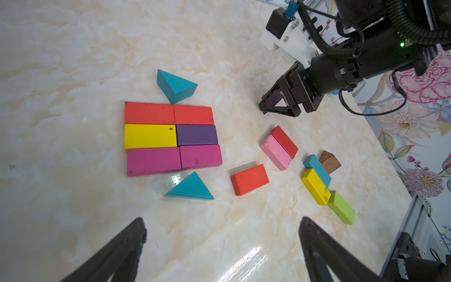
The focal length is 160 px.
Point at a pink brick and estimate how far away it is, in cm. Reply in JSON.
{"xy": [270, 146], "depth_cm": 28.1}
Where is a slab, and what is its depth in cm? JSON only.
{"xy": [193, 134], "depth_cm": 22.7}
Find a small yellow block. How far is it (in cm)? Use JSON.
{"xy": [310, 178], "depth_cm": 30.2}
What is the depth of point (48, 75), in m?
0.187
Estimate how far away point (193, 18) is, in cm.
33.2
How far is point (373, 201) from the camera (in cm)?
39.5
